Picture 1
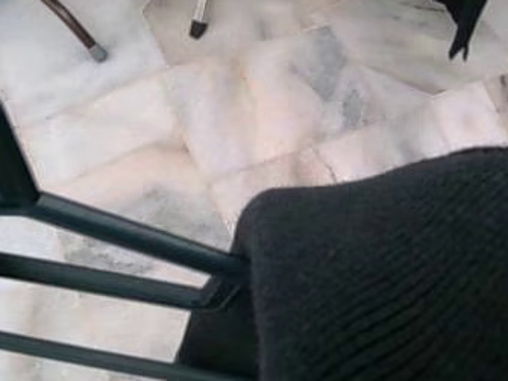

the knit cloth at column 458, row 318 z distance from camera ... 2.6 in
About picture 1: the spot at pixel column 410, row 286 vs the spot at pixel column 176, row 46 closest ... the spot at pixel column 410, row 286
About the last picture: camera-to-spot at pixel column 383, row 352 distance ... 2.7 in
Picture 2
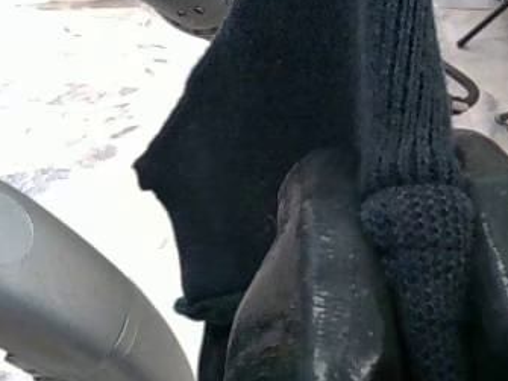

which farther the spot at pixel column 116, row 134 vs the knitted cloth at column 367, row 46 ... the spot at pixel column 116, row 134
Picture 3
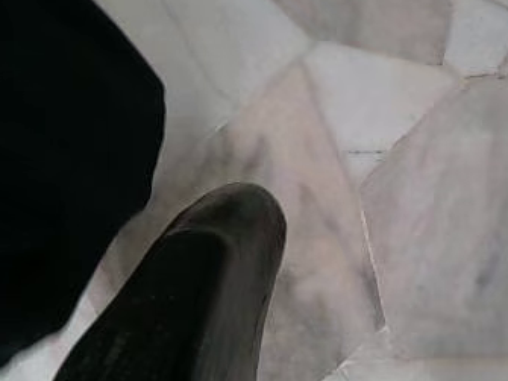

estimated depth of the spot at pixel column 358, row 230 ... 26.3 in
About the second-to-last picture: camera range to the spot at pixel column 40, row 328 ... 15.8 in
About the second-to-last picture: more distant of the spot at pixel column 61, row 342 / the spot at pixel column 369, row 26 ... the spot at pixel column 61, row 342
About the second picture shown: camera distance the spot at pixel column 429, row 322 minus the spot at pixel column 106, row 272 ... -15.1 in
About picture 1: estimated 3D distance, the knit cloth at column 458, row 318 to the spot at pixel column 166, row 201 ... 37.8 in
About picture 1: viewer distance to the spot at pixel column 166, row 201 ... 39.8 in
